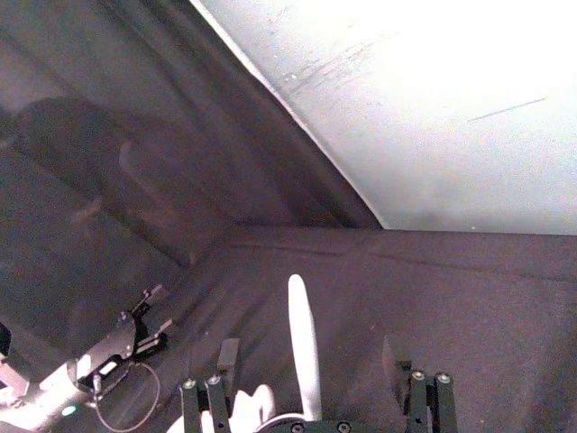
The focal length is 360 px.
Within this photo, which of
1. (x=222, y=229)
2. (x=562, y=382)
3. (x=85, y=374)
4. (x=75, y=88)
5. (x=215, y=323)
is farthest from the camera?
(x=222, y=229)

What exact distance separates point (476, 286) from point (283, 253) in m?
0.35

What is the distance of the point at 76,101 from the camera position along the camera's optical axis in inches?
31.37

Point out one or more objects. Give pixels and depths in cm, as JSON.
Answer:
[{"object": "spoon", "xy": [303, 338], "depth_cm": 15.5}]

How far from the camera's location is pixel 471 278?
0.31m

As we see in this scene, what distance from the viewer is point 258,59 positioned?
0.84 meters

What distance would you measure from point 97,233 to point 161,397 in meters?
0.48

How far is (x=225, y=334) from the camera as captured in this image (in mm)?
545

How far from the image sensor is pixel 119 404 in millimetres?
628

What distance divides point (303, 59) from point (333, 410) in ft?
2.17

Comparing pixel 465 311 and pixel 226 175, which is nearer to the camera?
pixel 465 311

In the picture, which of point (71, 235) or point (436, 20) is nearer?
point (436, 20)

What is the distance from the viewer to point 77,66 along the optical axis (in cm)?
78.4

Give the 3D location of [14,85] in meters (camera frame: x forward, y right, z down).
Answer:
(0.747, -0.579, -0.281)

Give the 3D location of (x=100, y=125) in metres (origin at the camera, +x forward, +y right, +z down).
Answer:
(0.825, -0.438, -0.214)

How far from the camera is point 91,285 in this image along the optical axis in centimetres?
86.8

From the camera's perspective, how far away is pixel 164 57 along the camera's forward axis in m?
0.83

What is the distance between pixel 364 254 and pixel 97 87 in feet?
2.40
